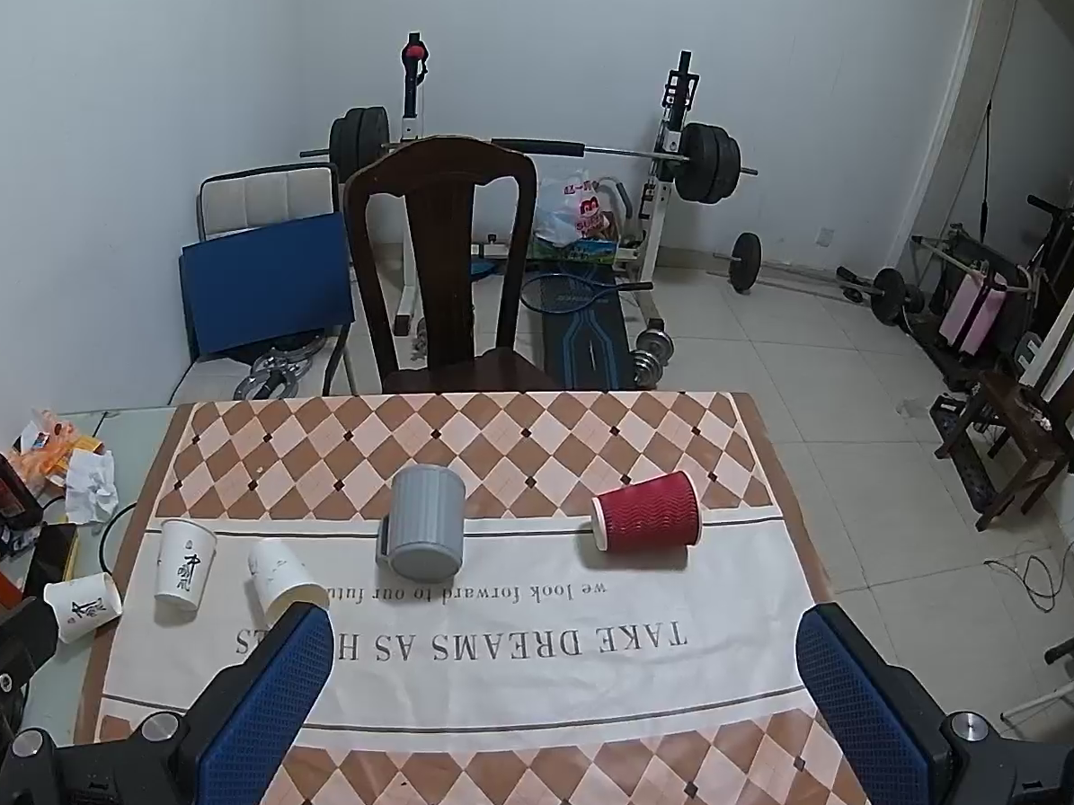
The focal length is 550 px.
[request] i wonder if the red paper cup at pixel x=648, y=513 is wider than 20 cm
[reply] No
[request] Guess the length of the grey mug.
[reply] About 13 cm
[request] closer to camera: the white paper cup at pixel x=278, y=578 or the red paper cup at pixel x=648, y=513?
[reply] The white paper cup
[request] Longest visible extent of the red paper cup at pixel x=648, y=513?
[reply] About 12 cm
